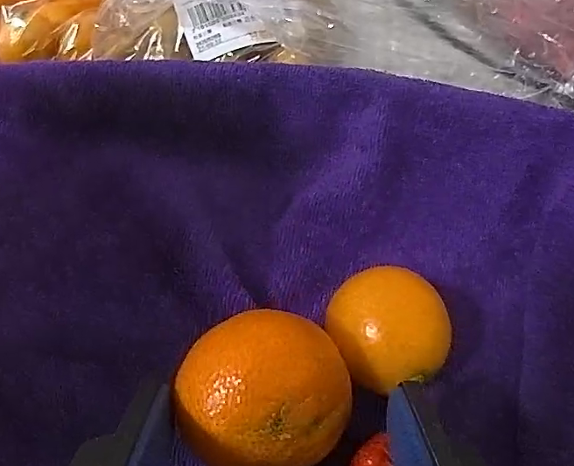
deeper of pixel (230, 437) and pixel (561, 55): Pixel (561, 55)
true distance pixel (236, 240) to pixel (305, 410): 8 cm
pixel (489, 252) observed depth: 17 cm
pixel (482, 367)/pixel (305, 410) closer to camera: Pixel (305, 410)
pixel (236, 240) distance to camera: 17 cm
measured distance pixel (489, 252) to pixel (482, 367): 4 cm
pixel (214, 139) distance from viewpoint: 19 cm
